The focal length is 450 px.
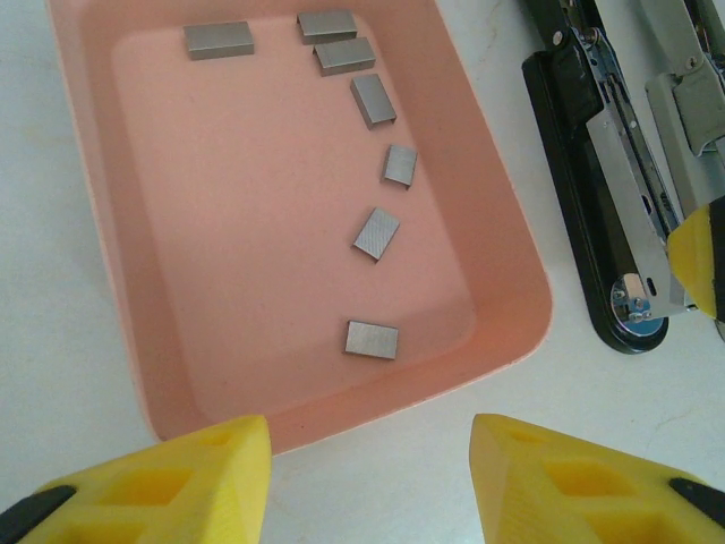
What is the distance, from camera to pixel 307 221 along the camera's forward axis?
0.181m

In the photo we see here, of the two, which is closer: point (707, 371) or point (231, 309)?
point (231, 309)

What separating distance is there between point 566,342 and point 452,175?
89mm

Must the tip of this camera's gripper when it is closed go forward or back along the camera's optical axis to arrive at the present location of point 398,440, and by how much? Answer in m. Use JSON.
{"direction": "forward", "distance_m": 0.076}

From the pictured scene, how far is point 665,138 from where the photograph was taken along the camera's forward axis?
23.4cm

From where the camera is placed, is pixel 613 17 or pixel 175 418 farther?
pixel 613 17

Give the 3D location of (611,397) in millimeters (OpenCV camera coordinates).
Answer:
(108, 55, 193)

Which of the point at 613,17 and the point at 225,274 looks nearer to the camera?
the point at 225,274

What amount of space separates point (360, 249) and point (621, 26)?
21.0 cm

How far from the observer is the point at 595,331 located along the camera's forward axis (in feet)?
0.652

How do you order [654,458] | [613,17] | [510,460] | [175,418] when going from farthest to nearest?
[613,17], [654,458], [175,418], [510,460]

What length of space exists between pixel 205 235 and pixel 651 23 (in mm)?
260

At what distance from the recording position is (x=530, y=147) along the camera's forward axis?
0.709 feet

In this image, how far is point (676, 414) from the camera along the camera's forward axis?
0.198m

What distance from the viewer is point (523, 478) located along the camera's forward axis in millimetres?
65

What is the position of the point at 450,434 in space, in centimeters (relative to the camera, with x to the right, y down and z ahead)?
(3.4, 6.4, 17.4)

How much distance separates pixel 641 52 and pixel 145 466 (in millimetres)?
305

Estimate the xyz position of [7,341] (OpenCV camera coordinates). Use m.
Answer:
(-0.121, 0.024, 0.150)

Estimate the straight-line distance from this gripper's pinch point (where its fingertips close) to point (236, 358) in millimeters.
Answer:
84

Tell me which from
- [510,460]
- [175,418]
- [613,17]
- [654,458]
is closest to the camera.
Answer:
[510,460]

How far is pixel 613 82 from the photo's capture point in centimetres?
19.8

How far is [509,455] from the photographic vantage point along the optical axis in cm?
7.2

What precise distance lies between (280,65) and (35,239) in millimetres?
119

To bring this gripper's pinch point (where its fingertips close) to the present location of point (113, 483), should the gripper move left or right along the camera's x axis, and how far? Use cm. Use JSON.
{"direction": "left", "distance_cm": 3.9}

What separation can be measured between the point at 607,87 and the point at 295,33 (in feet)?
0.468

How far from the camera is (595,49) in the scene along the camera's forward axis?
20.3cm

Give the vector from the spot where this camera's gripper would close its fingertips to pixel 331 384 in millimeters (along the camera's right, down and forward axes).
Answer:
(-13, 7, 73)
